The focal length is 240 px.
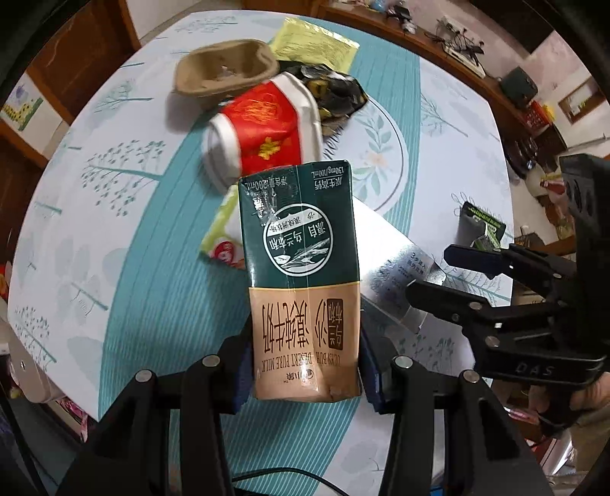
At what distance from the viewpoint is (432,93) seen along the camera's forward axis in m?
0.235

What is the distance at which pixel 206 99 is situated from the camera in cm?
16.4

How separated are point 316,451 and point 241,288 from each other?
14.8 cm

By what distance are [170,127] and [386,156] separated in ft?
0.689

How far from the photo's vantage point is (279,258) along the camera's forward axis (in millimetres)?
92

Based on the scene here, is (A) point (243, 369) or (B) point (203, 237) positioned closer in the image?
(A) point (243, 369)

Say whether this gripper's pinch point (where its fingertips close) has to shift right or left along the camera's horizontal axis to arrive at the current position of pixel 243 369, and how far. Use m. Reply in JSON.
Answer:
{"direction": "left", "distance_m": 0.022}

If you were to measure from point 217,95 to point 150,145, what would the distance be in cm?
7.9

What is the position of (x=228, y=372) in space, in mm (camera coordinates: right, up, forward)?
(-27, -40, 72)

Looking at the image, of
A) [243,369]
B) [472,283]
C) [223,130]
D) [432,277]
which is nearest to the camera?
[243,369]

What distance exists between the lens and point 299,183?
0.090 meters

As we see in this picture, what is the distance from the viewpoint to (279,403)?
15.0 centimetres

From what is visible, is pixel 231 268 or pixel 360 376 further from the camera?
pixel 231 268

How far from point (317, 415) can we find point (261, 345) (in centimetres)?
10.9

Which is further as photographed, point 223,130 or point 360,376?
point 223,130

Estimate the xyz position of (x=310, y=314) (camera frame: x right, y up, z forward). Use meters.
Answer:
(0.003, -0.022, 0.091)

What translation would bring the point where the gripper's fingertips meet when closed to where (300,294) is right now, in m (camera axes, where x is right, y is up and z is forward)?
(-0.001, 0.021, -0.039)

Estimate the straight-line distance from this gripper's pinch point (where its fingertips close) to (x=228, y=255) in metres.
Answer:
0.066

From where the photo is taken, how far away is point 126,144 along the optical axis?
0.165 m

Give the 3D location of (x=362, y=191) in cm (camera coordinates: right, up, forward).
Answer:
(4.9, 5.6, 18.6)

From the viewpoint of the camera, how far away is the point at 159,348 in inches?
5.65

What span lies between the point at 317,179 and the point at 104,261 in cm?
18.7

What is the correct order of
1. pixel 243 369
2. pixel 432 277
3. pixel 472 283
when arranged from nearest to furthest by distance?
pixel 243 369 → pixel 432 277 → pixel 472 283

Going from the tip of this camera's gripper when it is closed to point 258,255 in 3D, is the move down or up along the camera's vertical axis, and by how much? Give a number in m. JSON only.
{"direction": "up", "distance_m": 0.036}

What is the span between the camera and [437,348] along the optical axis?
0.172 metres

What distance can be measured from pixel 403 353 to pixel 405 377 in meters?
0.116

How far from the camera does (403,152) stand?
20.1 cm
